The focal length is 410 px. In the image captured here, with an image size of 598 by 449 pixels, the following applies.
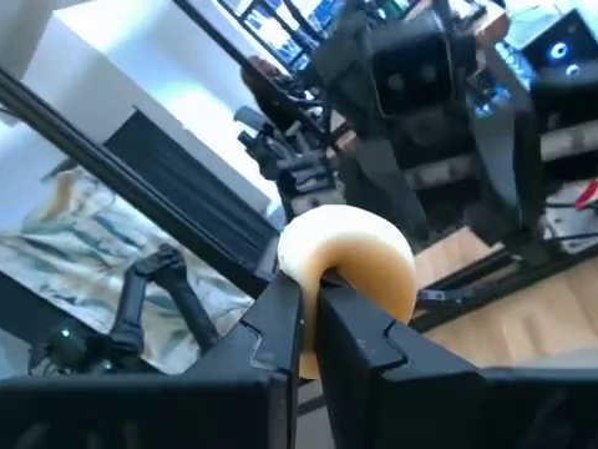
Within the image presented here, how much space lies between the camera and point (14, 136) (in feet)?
11.35

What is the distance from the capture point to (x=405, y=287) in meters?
0.11

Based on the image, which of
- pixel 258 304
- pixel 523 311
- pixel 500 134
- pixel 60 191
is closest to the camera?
pixel 258 304

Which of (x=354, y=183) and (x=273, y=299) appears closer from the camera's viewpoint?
(x=273, y=299)

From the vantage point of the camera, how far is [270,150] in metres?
1.96

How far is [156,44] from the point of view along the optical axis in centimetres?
387.7

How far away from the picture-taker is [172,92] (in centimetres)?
376.6

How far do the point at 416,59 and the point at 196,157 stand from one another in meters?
3.82

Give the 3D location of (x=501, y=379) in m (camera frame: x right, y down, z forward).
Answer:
(0.018, 0.014, 0.036)

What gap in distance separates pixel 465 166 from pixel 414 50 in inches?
2.77

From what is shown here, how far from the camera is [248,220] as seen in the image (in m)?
3.87

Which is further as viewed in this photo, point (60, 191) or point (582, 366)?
point (60, 191)

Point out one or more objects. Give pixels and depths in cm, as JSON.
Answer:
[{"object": "pale donut", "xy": [348, 261], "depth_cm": 10.6}]

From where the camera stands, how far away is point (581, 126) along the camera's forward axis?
217 millimetres

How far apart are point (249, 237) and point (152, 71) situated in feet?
5.93

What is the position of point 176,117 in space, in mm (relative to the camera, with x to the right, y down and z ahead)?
(-1136, -985, 3686)

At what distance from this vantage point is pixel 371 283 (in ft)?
0.35

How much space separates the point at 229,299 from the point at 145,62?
2351 mm
